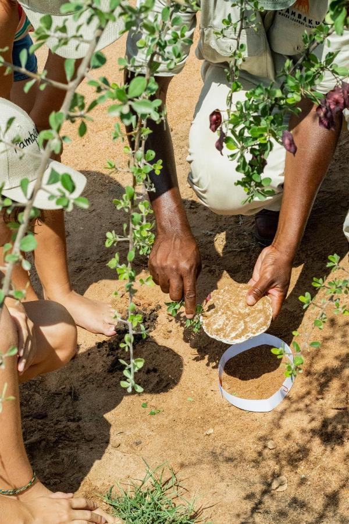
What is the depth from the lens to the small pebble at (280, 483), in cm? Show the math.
Edge pixels: (271, 484), (287, 484)
Real span across the view ~ 2.7 cm
Apparent span = 287 - 271 = 16 px
Focal length ~ 1300 px
Depth = focal length * real span / apparent span = 1300 * 2.7 / 16 = 219.4 cm
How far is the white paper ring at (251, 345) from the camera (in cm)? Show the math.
Edge pixels: (264, 333), (264, 412)
Real span across the view ~ 13.7 cm
Apparent span = 412 - 333 = 79 px
Depth = focal length * real span / apparent span = 1300 * 13.7 / 79 = 225.4 cm
